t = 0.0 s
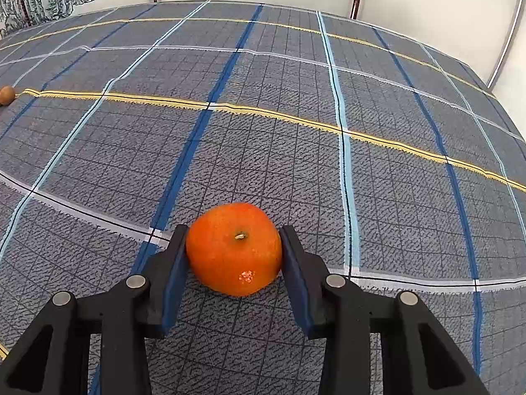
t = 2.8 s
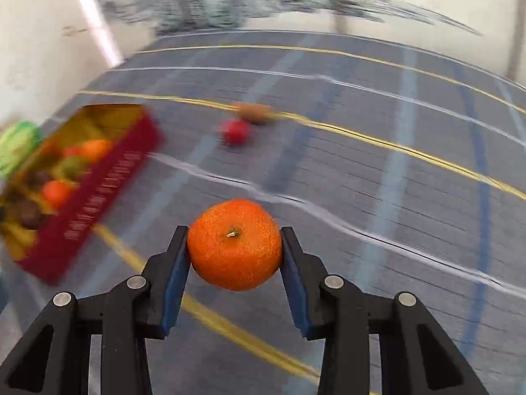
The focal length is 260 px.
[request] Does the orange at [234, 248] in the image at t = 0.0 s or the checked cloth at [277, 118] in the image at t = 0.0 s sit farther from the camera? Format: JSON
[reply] {"answer": "checked cloth"}
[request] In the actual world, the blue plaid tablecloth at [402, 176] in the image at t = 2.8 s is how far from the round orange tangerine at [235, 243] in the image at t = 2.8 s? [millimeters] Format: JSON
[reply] {"answer_mm": 189}
